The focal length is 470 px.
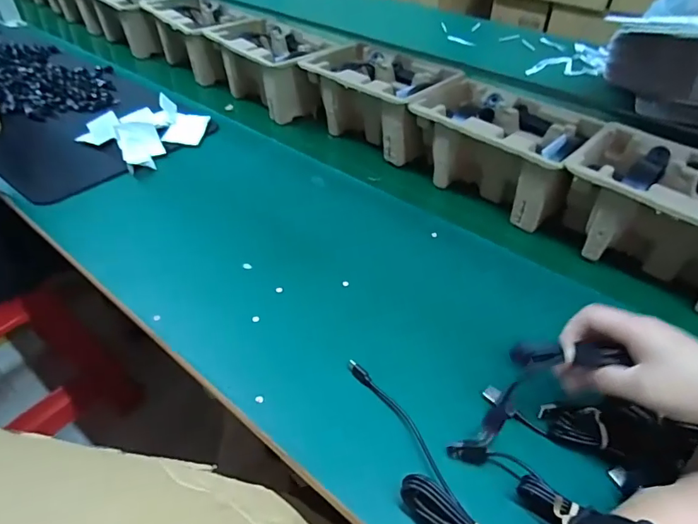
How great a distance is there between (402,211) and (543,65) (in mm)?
621

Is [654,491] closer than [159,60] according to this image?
Yes

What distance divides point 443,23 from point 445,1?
881 millimetres

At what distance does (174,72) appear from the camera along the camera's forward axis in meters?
1.023

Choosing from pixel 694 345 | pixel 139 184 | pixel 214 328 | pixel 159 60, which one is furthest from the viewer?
pixel 159 60

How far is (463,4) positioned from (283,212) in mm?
1956

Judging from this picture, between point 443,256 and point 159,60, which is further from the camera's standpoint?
point 159,60

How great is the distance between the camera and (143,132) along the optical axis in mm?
699

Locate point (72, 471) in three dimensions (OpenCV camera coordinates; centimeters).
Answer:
(-24.3, 18.4, 40.9)

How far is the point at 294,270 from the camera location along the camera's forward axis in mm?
532

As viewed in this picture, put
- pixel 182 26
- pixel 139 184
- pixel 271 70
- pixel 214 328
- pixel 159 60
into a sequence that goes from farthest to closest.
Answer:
pixel 159 60 > pixel 182 26 > pixel 271 70 > pixel 139 184 > pixel 214 328

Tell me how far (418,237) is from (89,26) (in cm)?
102.8

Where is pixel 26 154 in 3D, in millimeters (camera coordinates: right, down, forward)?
(-498, -166, 717)

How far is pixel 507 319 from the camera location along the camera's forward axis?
1.584 ft

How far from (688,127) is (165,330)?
914 millimetres

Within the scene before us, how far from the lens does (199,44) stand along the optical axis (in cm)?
85.8

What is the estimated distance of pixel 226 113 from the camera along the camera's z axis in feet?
2.778

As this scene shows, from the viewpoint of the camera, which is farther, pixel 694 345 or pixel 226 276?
pixel 226 276

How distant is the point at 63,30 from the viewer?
4.101ft

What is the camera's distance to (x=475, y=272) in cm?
53.0

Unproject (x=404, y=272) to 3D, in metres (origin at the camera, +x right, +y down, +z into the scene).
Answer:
(0.065, 0.012, 0.539)

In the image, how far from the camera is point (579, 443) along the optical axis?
1.231 ft

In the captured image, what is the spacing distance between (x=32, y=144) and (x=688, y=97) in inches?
41.75
